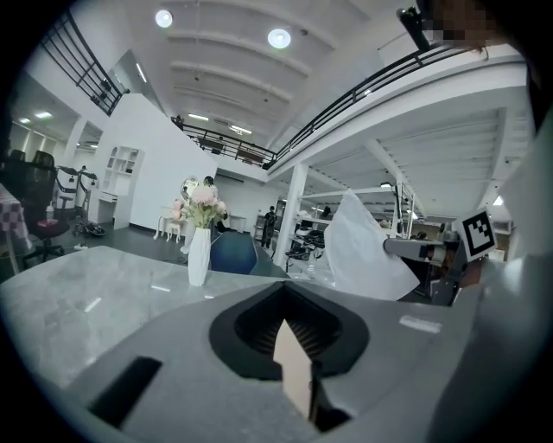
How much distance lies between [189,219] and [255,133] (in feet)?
26.838

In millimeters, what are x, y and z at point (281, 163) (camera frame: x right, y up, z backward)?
(15, 1642, -3729)

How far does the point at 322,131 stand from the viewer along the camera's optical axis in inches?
77.85

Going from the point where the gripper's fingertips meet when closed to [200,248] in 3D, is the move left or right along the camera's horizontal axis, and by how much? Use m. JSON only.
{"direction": "left", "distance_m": 0.279}

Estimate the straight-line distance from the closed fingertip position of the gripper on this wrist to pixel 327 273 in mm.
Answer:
2163

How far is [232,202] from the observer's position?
5052mm

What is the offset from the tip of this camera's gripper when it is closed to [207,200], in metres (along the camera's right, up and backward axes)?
(-0.231, 0.110, -0.257)

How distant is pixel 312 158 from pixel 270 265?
98.46 inches

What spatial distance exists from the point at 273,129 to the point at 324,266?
22.889 ft

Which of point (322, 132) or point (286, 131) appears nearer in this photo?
point (322, 132)

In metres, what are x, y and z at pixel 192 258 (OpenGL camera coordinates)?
(-0.301, -0.135, -0.386)

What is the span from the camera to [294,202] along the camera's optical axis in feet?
9.158

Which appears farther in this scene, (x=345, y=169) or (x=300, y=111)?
(x=300, y=111)

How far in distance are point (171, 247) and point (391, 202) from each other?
12.452 ft

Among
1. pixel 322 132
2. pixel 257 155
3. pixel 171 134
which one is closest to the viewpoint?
pixel 322 132

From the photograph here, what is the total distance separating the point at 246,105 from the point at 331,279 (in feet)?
23.999

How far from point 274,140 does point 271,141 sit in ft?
0.853

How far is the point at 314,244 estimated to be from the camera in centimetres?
194.1

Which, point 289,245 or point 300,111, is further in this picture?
point 300,111

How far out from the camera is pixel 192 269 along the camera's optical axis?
1.264ft

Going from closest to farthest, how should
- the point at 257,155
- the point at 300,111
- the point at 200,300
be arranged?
the point at 200,300 → the point at 300,111 → the point at 257,155

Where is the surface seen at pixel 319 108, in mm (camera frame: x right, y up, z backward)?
(1282, 3678, -3497)

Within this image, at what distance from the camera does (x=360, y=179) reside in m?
3.224

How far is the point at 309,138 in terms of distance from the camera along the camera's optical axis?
92.30 inches

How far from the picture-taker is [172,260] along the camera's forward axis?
5.652 ft

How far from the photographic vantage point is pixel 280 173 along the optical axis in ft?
12.590

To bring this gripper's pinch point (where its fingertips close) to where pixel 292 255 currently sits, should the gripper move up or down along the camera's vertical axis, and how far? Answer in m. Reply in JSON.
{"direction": "down", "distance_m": 0.670}
